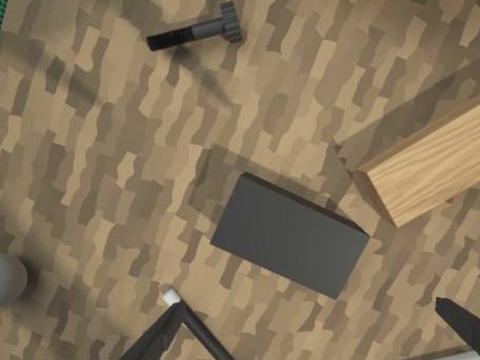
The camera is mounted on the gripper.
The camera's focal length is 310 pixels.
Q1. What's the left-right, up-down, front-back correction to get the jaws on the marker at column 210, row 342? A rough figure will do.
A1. 7 cm left, 11 cm down, 14 cm forward

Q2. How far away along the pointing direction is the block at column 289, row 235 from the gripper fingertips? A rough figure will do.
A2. 11 cm

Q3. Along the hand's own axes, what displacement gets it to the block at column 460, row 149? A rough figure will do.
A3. 11 cm right, 5 cm up, 12 cm forward

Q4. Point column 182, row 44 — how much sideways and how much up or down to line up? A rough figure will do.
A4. 8 cm left, 12 cm up

